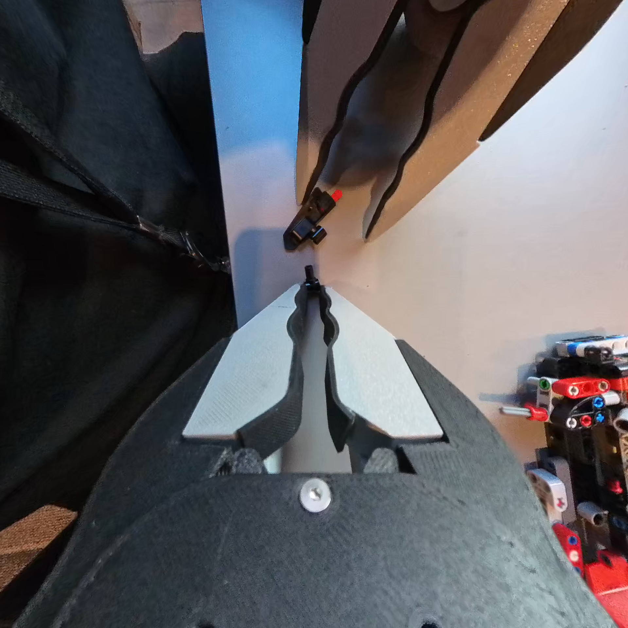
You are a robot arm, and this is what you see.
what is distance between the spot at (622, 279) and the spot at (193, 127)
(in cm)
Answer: Approx. 34.6 cm
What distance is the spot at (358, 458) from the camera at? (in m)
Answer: Approx. 0.149 m
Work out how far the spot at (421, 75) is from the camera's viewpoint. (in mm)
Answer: Approx. 163 mm
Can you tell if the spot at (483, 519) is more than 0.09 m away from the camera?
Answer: No
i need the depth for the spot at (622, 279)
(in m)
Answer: Approx. 0.166 m
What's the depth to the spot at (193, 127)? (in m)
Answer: Approx. 0.239 m
